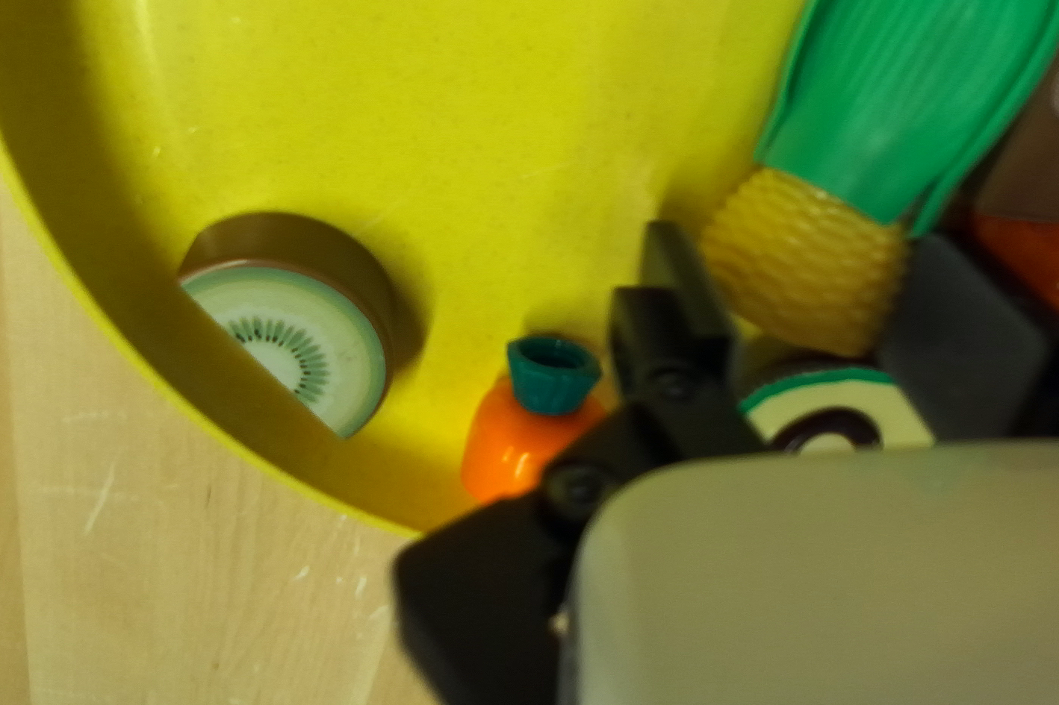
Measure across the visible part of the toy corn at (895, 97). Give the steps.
True span ~ 3.7 cm
Edges: (792, 46), (990, 145)
Apparent span = sqrt((990 - 792)**2 + (145 - 46)**2) = 221 px
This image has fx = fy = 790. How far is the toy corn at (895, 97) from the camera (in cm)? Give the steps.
Depth = focal length * true span / apparent span = 790 * 3.7 / 221 = 13.2 cm
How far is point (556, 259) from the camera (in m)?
0.176
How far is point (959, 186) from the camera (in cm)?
14.8
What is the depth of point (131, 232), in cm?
15.5
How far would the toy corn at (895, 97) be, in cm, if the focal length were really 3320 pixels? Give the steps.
Depth = focal length * true span / apparent span = 3320 * 3.7 / 221 = 55.6 cm
